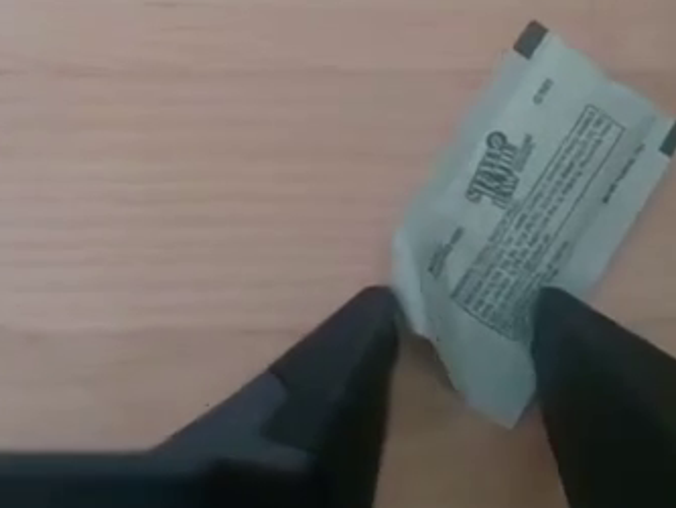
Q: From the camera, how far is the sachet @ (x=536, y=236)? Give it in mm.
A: 107
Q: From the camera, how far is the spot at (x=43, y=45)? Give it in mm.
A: 118
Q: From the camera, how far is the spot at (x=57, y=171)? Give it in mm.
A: 113
